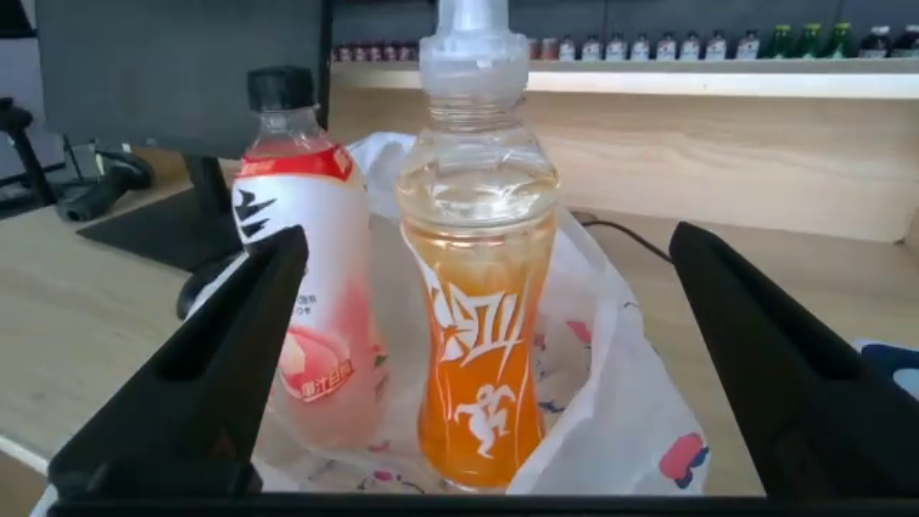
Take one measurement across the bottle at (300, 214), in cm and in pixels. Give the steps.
Actual span: about 20.1 cm
Edges: (276, 67), (340, 447)
Span in pixels = sqrt((340 - 276)^2 + (447 - 67)^2) = 385 px
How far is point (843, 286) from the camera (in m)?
0.404
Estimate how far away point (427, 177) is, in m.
0.165
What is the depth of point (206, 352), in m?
0.083
